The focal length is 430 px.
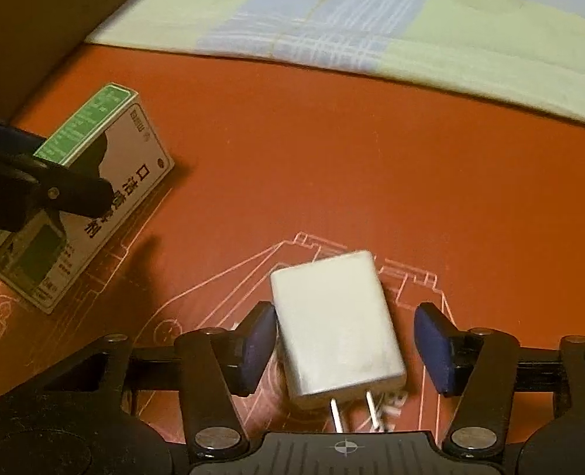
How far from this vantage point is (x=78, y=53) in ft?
1.196

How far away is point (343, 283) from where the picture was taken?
0.468ft

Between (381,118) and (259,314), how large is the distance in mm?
157

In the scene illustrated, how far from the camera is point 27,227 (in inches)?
6.91

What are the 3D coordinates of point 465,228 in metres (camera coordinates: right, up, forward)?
(0.080, 0.004, 0.193)

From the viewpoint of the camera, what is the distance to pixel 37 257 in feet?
0.617

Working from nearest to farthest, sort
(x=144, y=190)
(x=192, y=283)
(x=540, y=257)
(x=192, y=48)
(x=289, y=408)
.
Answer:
1. (x=289, y=408)
2. (x=540, y=257)
3. (x=192, y=283)
4. (x=144, y=190)
5. (x=192, y=48)

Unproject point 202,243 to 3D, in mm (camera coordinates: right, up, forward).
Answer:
(-45, -4, 217)

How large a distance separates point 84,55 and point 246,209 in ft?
0.899

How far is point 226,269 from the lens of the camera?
0.206 metres

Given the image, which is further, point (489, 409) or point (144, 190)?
point (144, 190)

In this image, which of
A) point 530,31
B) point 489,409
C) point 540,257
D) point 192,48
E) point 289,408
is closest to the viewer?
point 489,409

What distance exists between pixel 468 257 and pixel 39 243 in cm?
20.1

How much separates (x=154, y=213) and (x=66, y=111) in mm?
159

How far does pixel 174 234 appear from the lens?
0.732 ft

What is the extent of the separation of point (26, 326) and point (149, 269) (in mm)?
85

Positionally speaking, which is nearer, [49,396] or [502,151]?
[49,396]

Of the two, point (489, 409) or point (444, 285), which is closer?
point (489, 409)

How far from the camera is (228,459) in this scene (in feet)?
0.193

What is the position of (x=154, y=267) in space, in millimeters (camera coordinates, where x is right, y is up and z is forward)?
(-70, -16, 214)

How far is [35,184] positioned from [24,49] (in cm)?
27.3

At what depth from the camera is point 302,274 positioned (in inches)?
5.79

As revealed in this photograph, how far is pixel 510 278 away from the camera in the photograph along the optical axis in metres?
0.174
